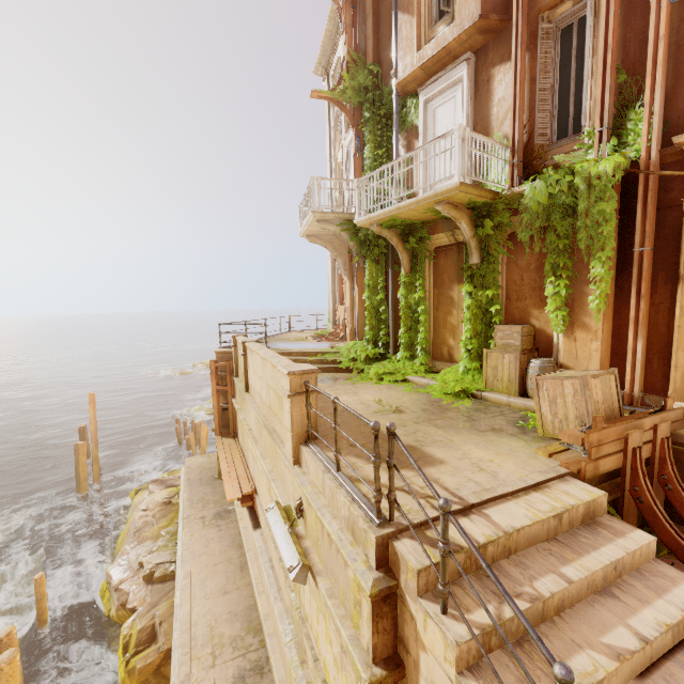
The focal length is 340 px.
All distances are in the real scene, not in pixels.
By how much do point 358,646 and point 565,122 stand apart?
9.84m

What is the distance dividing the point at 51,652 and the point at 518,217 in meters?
18.2

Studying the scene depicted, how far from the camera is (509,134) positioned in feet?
25.9

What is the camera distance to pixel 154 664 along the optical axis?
8391 mm

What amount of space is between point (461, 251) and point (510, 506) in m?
6.98

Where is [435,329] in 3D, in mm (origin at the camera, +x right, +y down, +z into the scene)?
(2769, -364, 10125)

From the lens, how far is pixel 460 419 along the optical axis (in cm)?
644

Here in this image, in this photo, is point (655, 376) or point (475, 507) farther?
point (655, 376)

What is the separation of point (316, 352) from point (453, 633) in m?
9.78

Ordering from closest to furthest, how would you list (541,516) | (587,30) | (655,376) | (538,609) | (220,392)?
(538,609), (541,516), (655,376), (587,30), (220,392)

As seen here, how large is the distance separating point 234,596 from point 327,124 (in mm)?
18628

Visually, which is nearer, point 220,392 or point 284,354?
point 284,354

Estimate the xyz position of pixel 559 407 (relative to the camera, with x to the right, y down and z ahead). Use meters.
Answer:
(3.35, 1.01, 5.27)

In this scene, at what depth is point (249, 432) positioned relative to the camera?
923 cm

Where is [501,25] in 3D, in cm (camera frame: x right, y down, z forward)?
(361, -716, 772)

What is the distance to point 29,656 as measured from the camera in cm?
1052

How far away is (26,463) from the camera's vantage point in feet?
78.8

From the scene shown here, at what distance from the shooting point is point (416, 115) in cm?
1005

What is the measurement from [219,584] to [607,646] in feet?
27.6

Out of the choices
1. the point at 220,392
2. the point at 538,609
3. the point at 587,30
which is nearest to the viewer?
the point at 538,609

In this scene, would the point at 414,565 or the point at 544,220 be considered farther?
the point at 544,220

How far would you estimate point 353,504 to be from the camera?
12.4 feet

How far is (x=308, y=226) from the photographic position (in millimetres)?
12727
